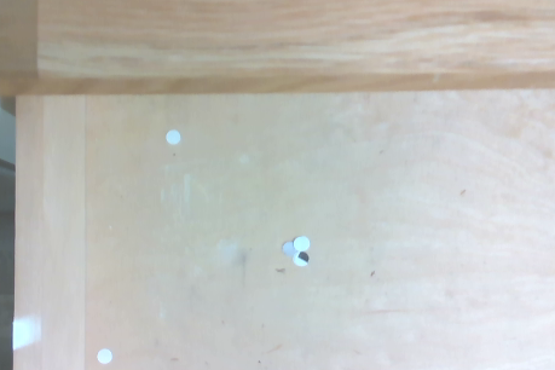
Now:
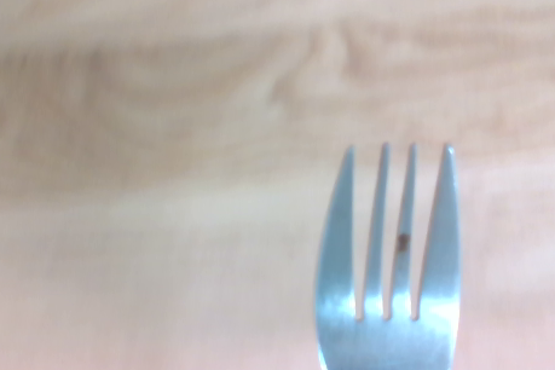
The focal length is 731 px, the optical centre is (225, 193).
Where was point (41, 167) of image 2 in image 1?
out of view
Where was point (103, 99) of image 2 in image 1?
out of view
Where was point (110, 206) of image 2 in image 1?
out of view
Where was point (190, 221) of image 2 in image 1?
out of view
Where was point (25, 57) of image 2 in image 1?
out of view
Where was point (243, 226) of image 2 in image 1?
out of view
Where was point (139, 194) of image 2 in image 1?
out of view
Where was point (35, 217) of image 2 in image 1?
out of view
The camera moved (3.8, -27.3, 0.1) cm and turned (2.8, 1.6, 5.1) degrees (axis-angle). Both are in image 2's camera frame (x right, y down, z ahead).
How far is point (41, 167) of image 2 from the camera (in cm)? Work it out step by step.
Same point in image 1: out of view, so can't triangulate
Estimated depth ≈ 23.5 cm
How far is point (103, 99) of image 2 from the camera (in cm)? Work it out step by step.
Same point in image 1: out of view, so can't triangulate
Estimated depth ≈ 23.7 cm
